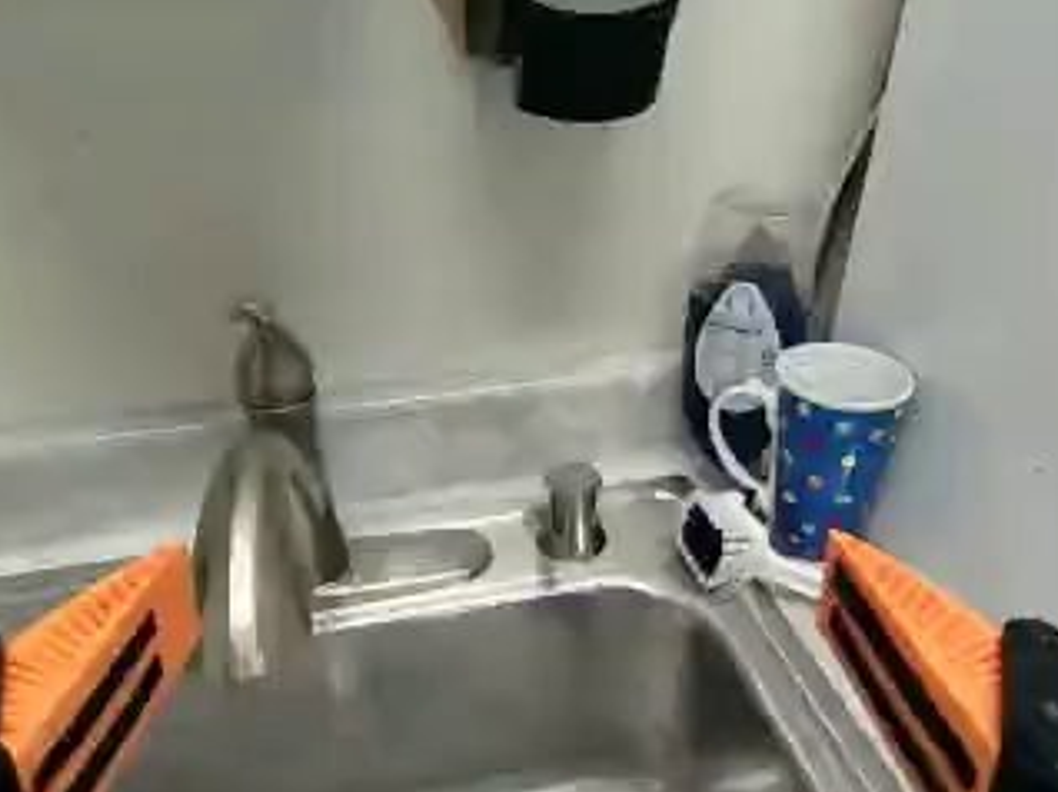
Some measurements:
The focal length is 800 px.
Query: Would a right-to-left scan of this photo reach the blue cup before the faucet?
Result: Yes.
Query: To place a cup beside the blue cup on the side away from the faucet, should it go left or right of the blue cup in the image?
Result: Right.
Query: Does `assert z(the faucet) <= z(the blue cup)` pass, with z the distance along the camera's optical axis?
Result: Yes.
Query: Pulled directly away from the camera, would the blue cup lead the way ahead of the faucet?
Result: Yes.
